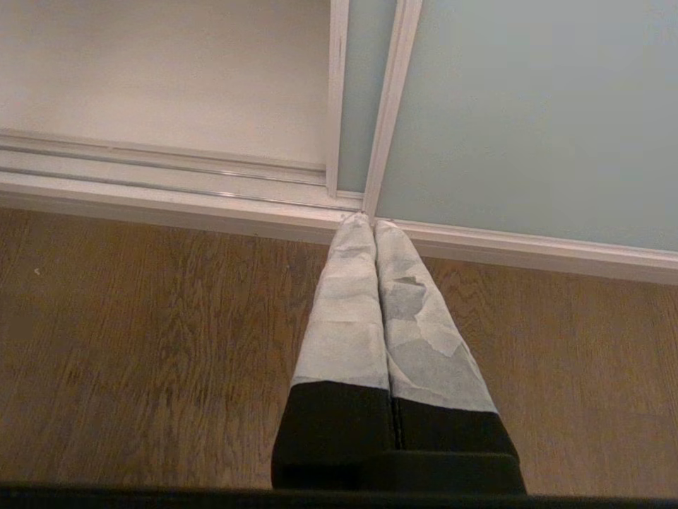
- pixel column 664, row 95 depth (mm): 442
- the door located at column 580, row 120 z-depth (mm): 478
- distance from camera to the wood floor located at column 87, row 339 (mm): 667
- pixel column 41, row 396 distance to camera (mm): 631
